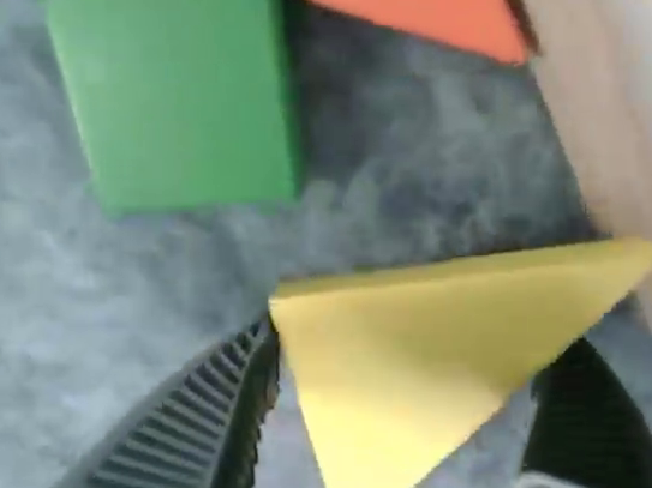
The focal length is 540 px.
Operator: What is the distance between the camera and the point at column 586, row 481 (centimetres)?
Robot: 7.5 cm
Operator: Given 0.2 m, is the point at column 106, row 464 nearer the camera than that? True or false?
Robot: true
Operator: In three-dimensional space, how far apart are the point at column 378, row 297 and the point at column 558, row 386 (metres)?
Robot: 0.036 m
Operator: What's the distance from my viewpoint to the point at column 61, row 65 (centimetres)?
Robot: 8.1 cm
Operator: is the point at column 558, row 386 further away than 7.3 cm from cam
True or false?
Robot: true
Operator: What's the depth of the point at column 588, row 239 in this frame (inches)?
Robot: 4.2 in
